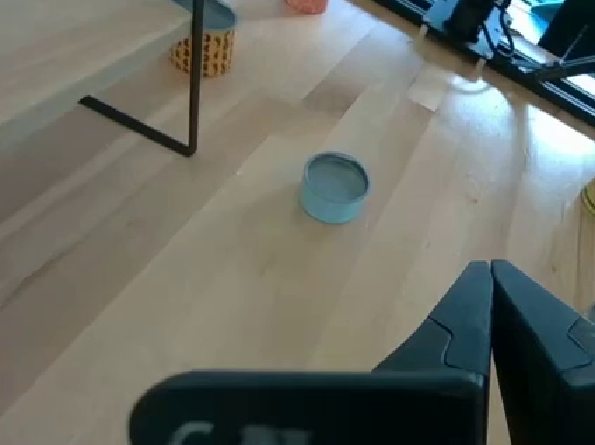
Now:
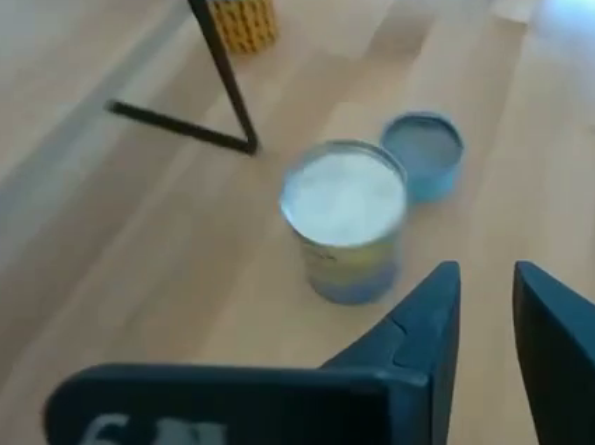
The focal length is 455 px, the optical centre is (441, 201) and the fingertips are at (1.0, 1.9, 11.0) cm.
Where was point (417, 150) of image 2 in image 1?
[332, 182]
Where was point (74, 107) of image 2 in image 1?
[76, 81]
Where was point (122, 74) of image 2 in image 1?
[125, 66]
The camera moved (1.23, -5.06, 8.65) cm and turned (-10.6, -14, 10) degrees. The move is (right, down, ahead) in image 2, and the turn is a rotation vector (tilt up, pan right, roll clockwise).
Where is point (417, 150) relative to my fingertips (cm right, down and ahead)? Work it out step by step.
Same point in image 1: (332, 182)
Lens distortion: small
With the camera's turn undone = (332, 182) rotated by (10.6, 14, -10) degrees = (435, 108)
Shift in y = 108 - 150 = -42 px
Pixels from centre = 108 - 201 = -93 px
Depth = (focal length * move down - pixels from centre * move ahead) / shift = (455 * (-5.06) - (-93) * 8.65) / (-42) = (-2302.3 - (-804.45)) / (-42) = -1497.85 / (-42) = 35.7 cm
Right of the camera = (x - centre x) * depth / focal length = (417 - 441) * 35.7 / 455 = -1.9 cm
Down from the camera = (y - centre y) * depth / focal length = (150 - 201) * 35.7 / 455 = -4.0 cm
Offset = (right, down, depth) - fingertips = (-1.9, -4.0, 35.7) - (1.0, 1.9, 11.0) = (-2.9, -5.9, 24.7) cm
Between the fingers? no
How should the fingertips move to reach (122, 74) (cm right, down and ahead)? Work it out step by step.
Same point in image 1: (125, 66)
Lens distortion: small
With the camera's turn undone = (125, 66) rotated by (10.6, 14, -10) degrees = (232, 39)
Shift in x = 232 - 122 = 110 px
Pixels from centre = 232 - 441 = -209 px
Depth = (focal length * move right - pixels from centre * move ahead) / shift = (455 * 1.23 - (-209) * 8.65) / 110 = (559.65 - (-1807.85)) / 110 = 2367.5 / 110 = 21.5 cm
Right of the camera ~ -15.3 cm
Down from the camera ~ -6.1 cm
Offset = (right, down, depth) - fingertips = (-15.3, -6.1, 21.5) - (1.0, 1.9, 11.0) = (-16.3, -8.0, 10.5) cm
Between the fingers? no
